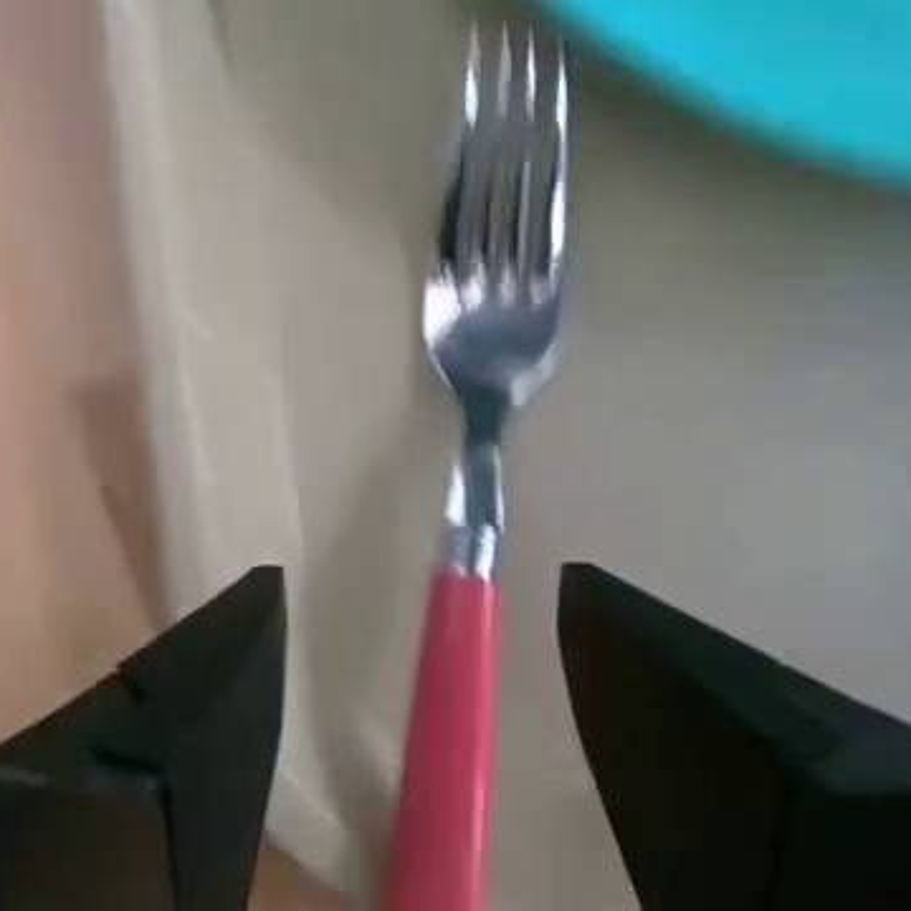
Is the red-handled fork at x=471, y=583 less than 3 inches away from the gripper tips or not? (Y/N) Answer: Y.
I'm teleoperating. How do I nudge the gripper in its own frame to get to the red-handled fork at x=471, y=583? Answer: 0.5 inches to the right, 0.9 inches down and 1.8 inches forward.
